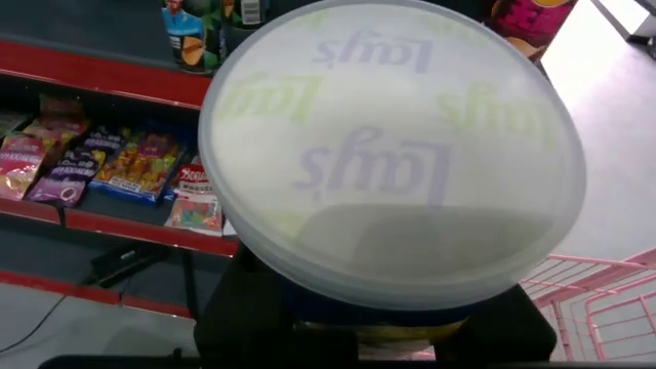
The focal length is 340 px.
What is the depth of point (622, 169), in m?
1.730
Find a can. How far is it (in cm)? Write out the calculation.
Location: (195, 36)
Endpoints: (169, 40), (221, 32)
Size in the image = √((221 - 169)² + (40 - 32)²) = 53 px
Real size ≈ 5.9 cm
Distance from the camera = focal length · real size / size in the image = 340 · 5.9 / 53 = 37.8 cm
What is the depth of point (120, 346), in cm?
100.5
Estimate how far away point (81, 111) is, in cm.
89.7
